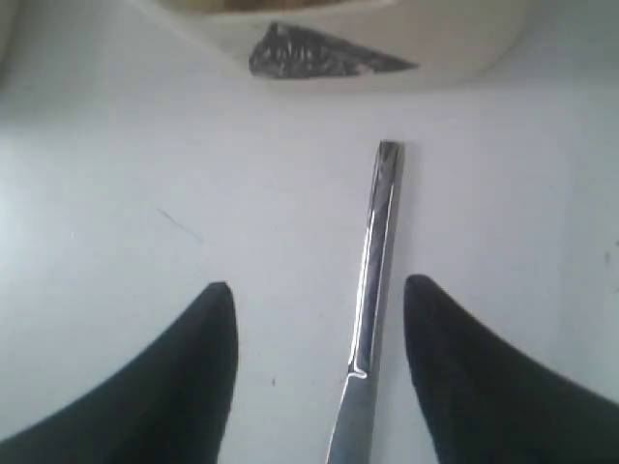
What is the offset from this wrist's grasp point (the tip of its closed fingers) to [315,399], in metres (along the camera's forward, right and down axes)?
(0.102, 0.004, 0.056)

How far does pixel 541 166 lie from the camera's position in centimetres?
21.9

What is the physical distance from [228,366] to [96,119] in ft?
0.813

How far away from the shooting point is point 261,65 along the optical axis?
0.199 m

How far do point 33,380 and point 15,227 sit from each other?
94mm

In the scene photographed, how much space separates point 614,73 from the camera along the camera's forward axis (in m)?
0.220

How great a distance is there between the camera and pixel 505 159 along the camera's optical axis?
22.4 centimetres

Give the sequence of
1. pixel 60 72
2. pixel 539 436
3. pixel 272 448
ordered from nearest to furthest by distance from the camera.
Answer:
pixel 539 436 → pixel 272 448 → pixel 60 72

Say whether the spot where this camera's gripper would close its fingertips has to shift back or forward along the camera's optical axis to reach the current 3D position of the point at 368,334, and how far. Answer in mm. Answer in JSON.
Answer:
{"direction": "forward", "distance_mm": 99}

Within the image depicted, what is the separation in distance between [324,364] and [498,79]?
0.529 feet

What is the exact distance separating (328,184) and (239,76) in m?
0.089

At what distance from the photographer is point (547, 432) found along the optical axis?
0.064m

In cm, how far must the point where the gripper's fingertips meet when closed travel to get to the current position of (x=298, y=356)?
11.4

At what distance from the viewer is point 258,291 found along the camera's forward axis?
0.242 meters

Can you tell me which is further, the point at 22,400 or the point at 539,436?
the point at 22,400

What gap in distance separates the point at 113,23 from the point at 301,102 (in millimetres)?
155

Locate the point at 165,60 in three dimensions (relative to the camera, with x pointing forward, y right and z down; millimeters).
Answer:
(301, -89, -94)

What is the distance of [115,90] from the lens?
0.307 m

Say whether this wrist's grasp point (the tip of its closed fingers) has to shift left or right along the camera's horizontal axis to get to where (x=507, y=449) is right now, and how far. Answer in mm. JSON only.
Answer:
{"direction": "right", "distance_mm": 26}

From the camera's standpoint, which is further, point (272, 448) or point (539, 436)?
point (272, 448)

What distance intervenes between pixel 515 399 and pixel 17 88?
0.366 meters

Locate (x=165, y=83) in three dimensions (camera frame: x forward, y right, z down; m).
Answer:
(0.296, -0.088, -0.079)

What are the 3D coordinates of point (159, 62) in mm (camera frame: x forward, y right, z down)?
(302, -94, -94)

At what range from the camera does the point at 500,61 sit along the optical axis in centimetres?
23.6

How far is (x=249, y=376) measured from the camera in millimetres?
232

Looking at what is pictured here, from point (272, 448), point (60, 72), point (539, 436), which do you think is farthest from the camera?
point (60, 72)
